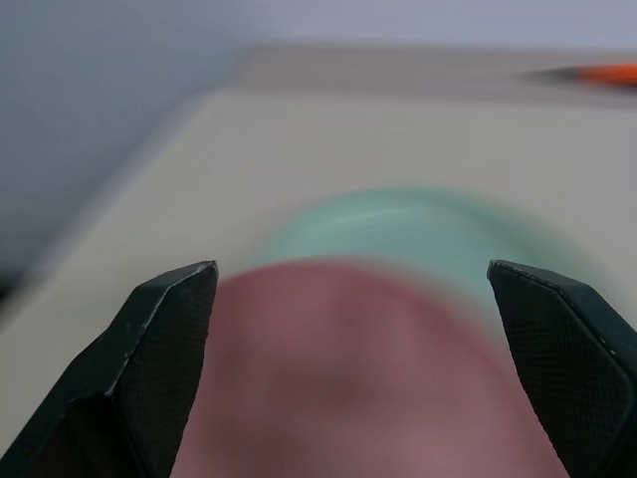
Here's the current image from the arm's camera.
**Question:** how far away is point (565, 395) from the camera in this shot
(1) 185 millimeters
(2) 71 millimeters
(3) 44 millimeters
(4) 114 millimeters
**Answer:** (2)

**Question:** Give the depth of point (162, 450) relative to the camera.
(1) 138 millimeters
(2) 68 millimeters
**Answer:** (2)

**Question:** Depth reading at point (588, 321)?
(1) 35 millimeters
(2) 229 millimeters
(3) 123 millimeters
(4) 66 millimeters
**Answer:** (4)

**Question:** what is distance between point (162, 450) and point (565, 395)
(1) 19 millimeters
(2) 72 millimeters
(3) 37 millimeters
(4) 10 millimeters
**Answer:** (2)

